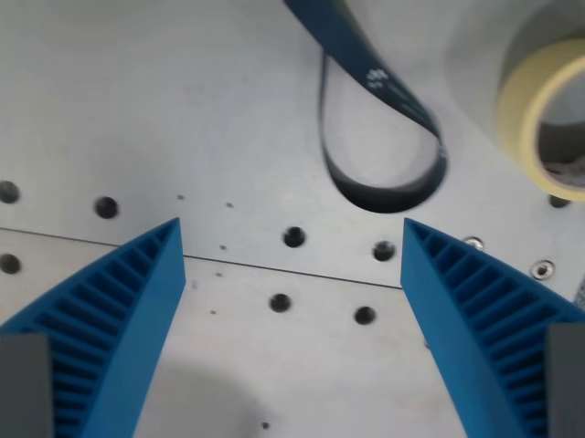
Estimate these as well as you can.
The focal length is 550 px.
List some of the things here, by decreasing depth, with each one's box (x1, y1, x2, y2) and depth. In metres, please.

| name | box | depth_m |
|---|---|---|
| silver metal washer | [530, 260, 555, 281] | 0.442 |
| silver metal washer | [463, 236, 484, 251] | 0.430 |
| masking tape roll | [496, 39, 585, 202] | 0.347 |
| dark blue lanyard strap | [284, 0, 447, 213] | 0.344 |

